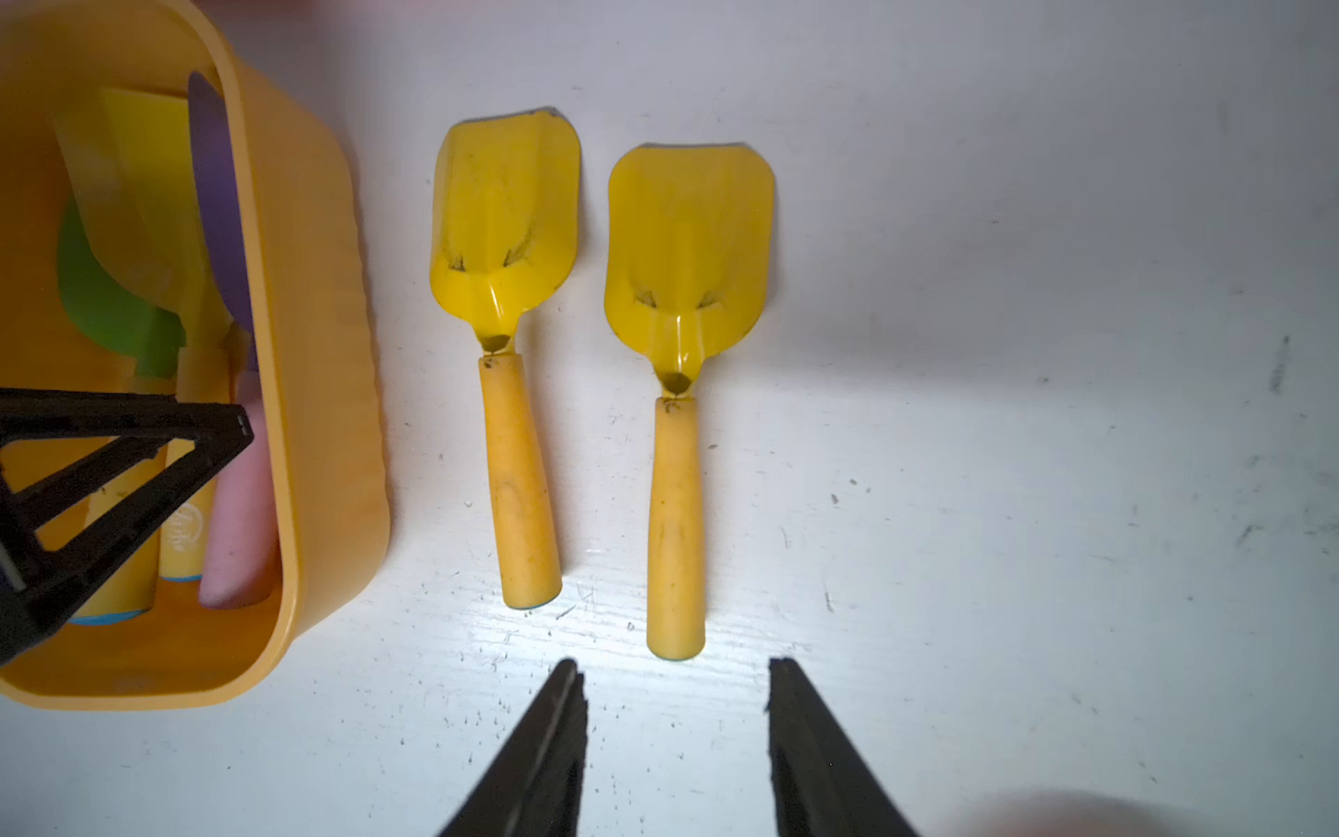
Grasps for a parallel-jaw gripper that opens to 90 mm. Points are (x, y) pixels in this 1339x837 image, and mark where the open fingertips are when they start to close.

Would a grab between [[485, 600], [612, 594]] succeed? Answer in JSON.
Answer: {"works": false, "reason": "off_balance"}

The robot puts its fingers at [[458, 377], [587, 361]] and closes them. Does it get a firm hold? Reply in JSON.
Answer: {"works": true}

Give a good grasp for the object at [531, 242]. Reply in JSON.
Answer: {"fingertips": [[426, 279], [575, 405]]}

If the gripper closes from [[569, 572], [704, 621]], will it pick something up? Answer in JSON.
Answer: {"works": false, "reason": "off_balance"}

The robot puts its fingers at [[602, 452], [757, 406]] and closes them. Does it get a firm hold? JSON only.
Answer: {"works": true}

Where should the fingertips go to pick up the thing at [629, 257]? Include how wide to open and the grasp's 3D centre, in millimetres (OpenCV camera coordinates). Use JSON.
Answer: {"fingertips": [[621, 409], [748, 426]], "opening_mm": 55, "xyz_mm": [6, 1, 204]}

